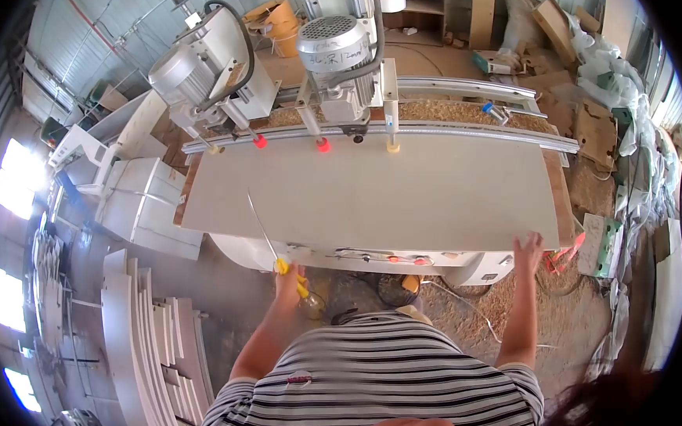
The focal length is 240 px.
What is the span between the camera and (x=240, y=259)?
92.3 centimetres

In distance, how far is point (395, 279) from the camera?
131.7 cm

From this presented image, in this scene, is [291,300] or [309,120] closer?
[291,300]

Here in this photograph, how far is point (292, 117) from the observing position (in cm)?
85.4

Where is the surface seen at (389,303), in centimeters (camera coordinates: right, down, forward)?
(27.6, 51.3, 127.2)

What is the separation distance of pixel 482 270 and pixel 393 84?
2.189ft

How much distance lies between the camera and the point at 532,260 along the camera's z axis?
0.443 m

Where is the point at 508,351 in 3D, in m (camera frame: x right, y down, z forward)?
(0.336, 0.278, 0.331)

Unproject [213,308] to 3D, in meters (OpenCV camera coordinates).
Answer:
(-0.923, 0.709, 1.481)

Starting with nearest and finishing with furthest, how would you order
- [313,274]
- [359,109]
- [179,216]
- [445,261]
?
[359,109] → [445,261] → [179,216] → [313,274]

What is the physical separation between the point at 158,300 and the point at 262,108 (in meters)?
1.290

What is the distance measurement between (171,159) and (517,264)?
2.736 m

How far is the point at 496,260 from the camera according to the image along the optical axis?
66.2cm

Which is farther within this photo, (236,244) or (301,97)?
(236,244)

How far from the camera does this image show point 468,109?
2.325 feet

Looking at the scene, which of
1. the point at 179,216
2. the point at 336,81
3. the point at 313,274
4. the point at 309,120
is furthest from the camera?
the point at 313,274

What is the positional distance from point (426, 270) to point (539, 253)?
0.675 meters

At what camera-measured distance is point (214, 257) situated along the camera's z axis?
62.27 inches

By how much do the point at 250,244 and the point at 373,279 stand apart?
2.486 ft

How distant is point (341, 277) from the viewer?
4.528 feet

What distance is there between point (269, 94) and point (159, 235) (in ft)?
3.780

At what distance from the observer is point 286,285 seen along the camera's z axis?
0.576 meters

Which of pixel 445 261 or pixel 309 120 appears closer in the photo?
pixel 309 120
